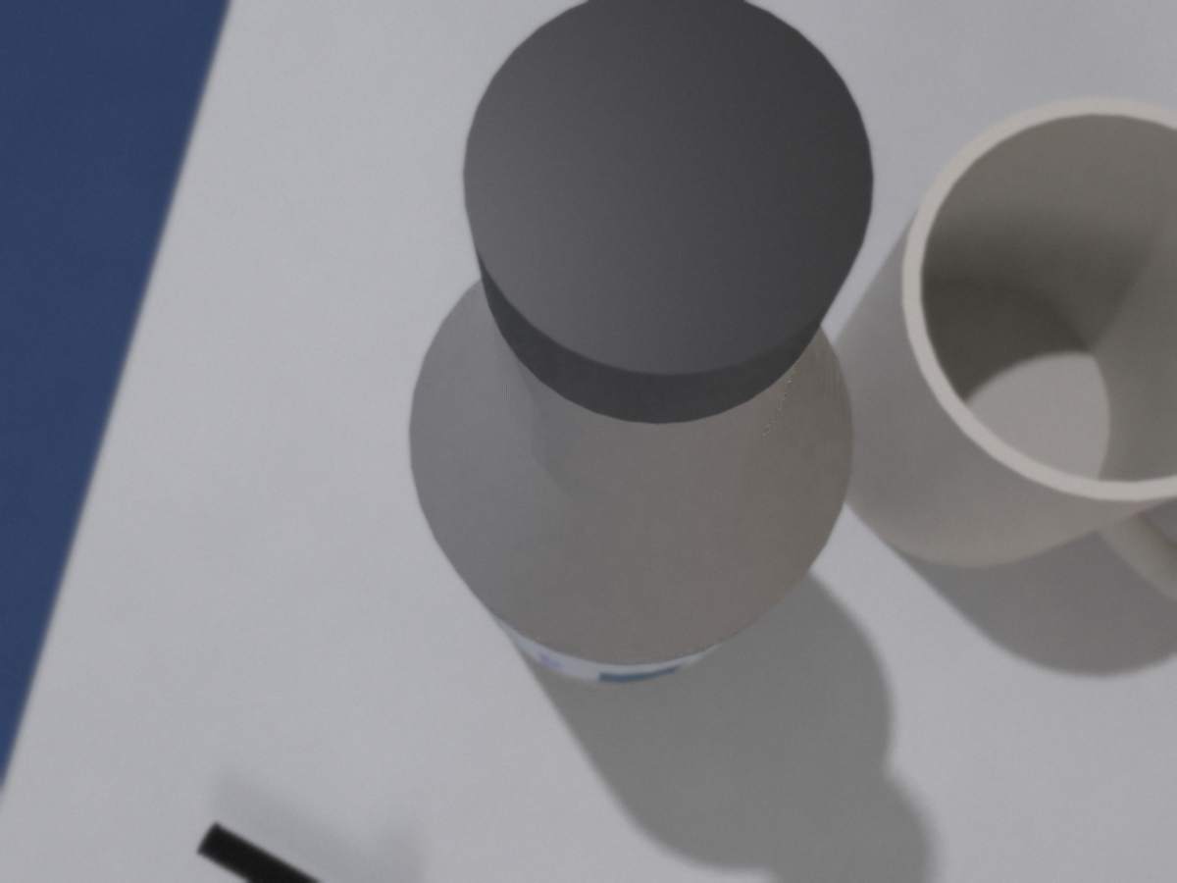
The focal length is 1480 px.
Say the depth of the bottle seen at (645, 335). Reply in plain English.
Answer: In this image, the depth of the bottle seen at (645, 335) is roughly 0.105 metres.
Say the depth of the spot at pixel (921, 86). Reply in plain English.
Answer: In this image, the depth of the spot at pixel (921, 86) is roughly 0.356 metres.
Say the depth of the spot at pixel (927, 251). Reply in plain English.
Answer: In this image, the depth of the spot at pixel (927, 251) is roughly 0.310 metres.
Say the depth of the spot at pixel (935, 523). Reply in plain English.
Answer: In this image, the depth of the spot at pixel (935, 523) is roughly 0.297 metres.
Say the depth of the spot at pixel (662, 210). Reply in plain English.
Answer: In this image, the depth of the spot at pixel (662, 210) is roughly 0.107 metres.
